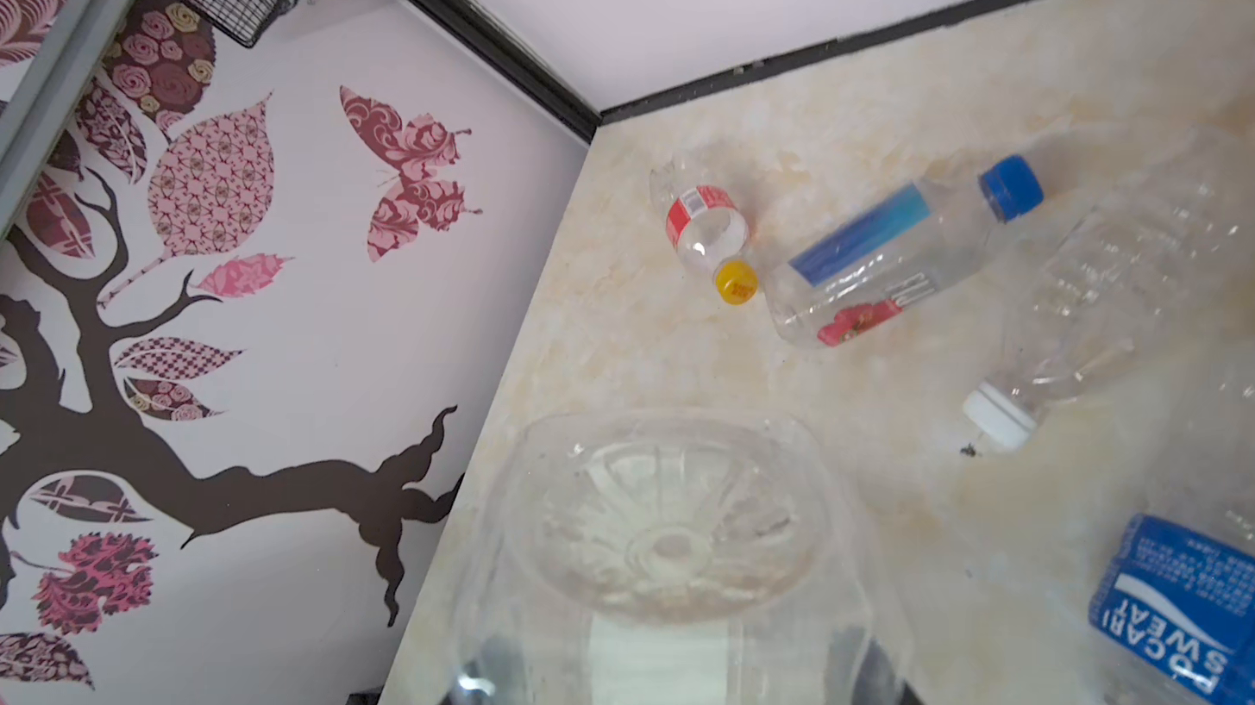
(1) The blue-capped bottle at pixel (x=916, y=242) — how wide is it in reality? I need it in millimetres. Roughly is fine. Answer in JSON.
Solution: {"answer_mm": 61}
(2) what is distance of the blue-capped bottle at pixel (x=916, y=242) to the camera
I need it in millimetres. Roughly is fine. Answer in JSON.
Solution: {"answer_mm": 364}
